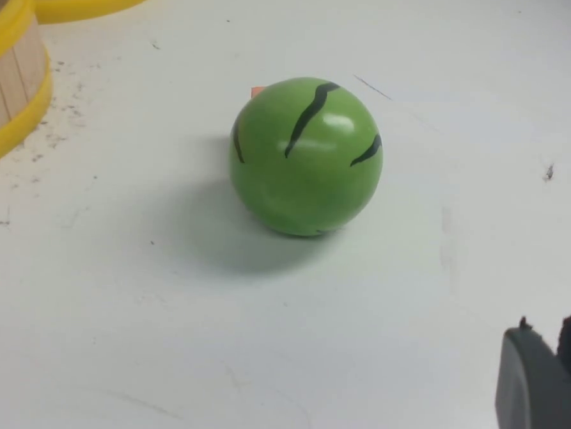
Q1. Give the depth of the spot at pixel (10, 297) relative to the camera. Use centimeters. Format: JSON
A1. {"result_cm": 26.8}

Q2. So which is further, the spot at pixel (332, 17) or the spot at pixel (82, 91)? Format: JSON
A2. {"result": "spot at pixel (332, 17)"}

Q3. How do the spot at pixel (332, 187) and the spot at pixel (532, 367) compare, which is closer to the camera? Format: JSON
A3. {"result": "spot at pixel (532, 367)"}

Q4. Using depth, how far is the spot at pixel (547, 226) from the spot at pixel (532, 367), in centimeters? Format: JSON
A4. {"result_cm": 25.6}

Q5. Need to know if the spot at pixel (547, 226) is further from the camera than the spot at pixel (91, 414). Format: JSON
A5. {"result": true}

